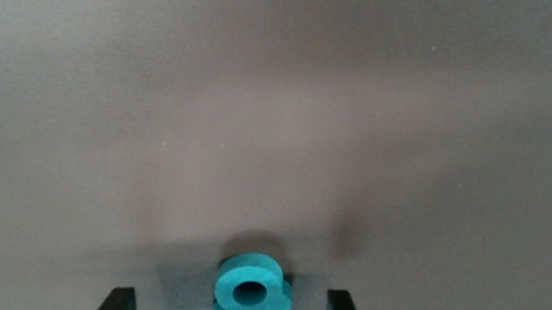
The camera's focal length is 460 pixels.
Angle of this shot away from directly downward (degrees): 24°
